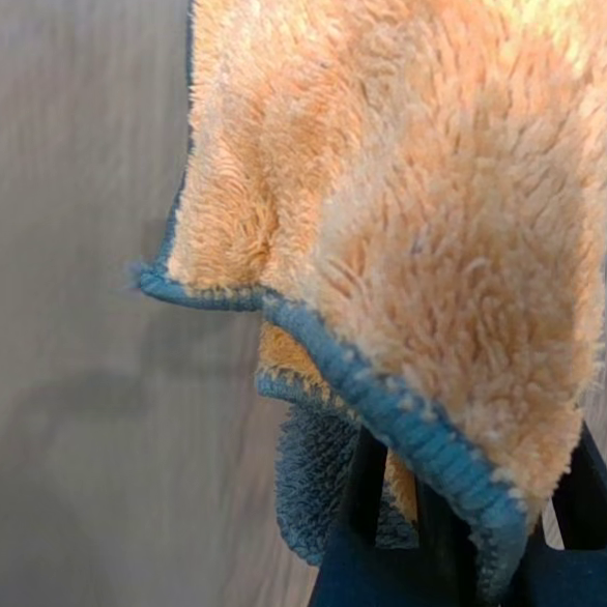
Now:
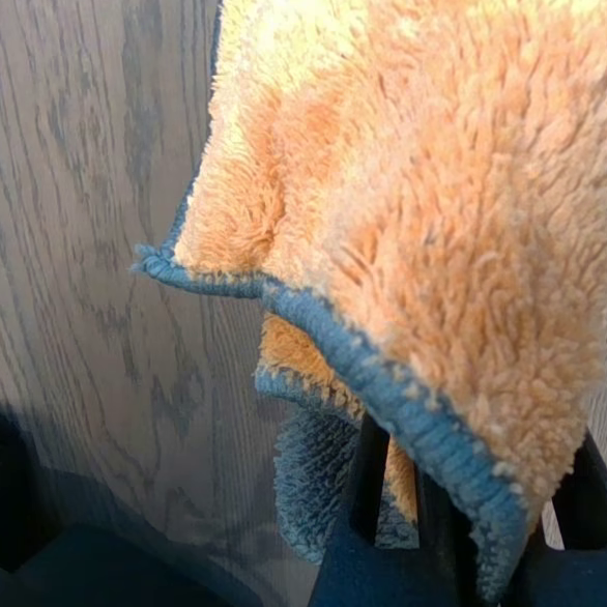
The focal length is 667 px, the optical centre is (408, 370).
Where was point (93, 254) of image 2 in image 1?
out of view
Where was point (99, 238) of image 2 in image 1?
out of view
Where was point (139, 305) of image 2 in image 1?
out of view
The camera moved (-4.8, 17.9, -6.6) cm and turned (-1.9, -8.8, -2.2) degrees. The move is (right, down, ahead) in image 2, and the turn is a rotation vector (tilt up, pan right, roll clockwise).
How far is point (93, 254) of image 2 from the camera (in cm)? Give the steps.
Same point in image 1: out of view, so can't triangulate
Depth by eye ≈ 43.4 cm
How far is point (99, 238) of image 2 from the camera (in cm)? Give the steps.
Same point in image 1: out of view, so can't triangulate
Depth by eye ≈ 42.9 cm
